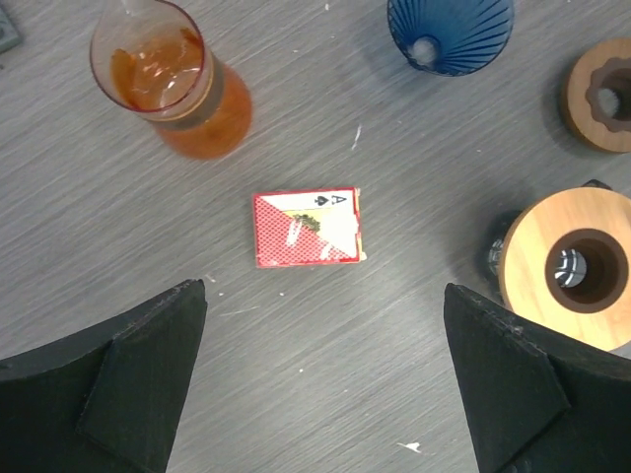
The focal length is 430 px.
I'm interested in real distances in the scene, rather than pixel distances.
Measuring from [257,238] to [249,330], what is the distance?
8.8 centimetres

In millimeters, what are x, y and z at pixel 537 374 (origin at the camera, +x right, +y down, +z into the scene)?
(43, 27, 80)

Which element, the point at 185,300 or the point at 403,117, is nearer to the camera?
the point at 185,300

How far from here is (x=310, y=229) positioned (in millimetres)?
374

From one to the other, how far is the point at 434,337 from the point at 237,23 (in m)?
0.34

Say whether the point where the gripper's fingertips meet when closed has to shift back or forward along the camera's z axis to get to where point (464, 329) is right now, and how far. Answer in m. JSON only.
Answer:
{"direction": "back", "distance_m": 0.027}

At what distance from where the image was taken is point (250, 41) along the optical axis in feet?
1.29

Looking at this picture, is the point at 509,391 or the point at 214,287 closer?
the point at 509,391

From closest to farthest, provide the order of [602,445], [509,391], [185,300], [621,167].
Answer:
[602,445] < [509,391] < [185,300] < [621,167]

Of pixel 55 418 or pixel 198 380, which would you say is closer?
pixel 55 418

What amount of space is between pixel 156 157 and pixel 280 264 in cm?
15.3

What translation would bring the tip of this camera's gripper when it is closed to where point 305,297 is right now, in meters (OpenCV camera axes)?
(-0.012, 0.037, 0.245)

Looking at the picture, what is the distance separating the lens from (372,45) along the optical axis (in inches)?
15.41

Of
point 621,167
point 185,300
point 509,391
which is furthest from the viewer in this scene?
point 621,167

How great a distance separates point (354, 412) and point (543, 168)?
0.29 metres

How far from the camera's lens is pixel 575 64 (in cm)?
36.2

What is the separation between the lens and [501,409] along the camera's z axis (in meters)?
0.10

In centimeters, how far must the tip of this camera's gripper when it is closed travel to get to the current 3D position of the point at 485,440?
6.8

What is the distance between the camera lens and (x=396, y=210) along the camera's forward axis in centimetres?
39.2

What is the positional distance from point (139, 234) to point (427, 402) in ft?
1.02

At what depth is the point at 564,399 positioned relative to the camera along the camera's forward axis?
2.79 inches

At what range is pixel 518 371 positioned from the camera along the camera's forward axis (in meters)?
0.09

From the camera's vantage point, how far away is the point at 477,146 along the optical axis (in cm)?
39.0

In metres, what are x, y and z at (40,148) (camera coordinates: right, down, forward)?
(-0.253, -0.081, 0.399)

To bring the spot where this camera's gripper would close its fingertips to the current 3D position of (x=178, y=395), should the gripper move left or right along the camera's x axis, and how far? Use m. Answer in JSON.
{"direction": "left", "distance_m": 0.042}

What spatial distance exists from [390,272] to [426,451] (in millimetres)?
173

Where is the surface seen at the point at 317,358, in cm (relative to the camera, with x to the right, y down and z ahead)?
(0.3, 11.3, 39.5)
